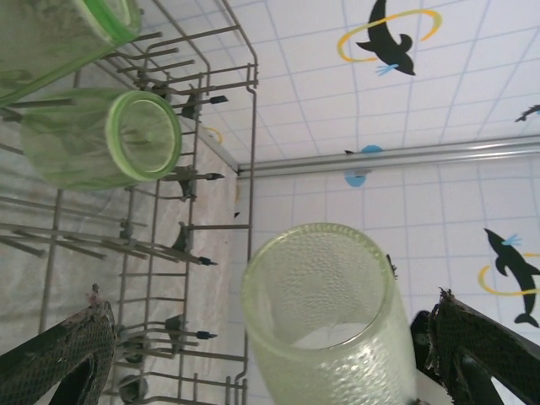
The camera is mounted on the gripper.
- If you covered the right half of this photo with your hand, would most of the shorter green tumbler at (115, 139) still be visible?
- yes
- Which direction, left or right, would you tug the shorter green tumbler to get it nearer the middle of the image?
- right
